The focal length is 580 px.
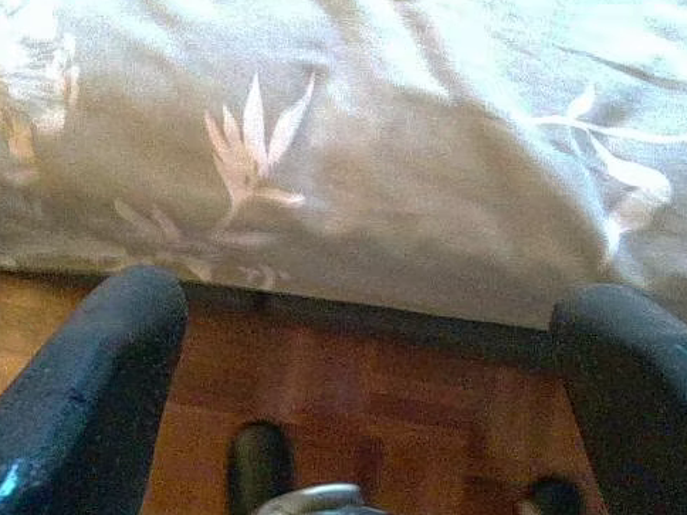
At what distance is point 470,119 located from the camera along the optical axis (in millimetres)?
257

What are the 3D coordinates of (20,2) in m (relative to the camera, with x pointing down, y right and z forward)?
(-0.107, -0.135, 0.237)

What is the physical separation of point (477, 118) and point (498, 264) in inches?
2.96

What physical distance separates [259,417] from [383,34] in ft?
1.631

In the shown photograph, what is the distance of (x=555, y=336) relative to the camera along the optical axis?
10.4 cm

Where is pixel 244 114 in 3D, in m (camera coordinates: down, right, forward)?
(-0.063, -0.043, 0.250)

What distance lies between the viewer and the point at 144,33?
24.1 centimetres

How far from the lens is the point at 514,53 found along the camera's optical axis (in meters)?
0.261

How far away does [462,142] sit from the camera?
25.9cm

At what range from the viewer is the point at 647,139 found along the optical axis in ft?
0.887

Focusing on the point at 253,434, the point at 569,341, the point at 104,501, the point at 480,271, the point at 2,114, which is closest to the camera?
the point at 104,501

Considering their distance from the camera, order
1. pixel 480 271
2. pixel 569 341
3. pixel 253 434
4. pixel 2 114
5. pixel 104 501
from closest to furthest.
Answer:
pixel 104 501
pixel 569 341
pixel 2 114
pixel 480 271
pixel 253 434

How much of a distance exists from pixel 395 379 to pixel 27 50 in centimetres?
53.0

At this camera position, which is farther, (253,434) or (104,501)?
(253,434)

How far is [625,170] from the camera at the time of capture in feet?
0.886

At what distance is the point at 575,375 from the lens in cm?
9.6

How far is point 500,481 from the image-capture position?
2.199 feet

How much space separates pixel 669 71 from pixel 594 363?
0.240 metres

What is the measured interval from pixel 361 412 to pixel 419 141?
18.40 inches

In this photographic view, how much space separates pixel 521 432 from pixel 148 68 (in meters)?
0.604

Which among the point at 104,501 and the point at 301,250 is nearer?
the point at 104,501

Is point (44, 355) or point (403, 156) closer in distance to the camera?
point (44, 355)

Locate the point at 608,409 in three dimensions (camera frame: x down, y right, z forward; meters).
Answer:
(0.023, 0.040, 0.086)
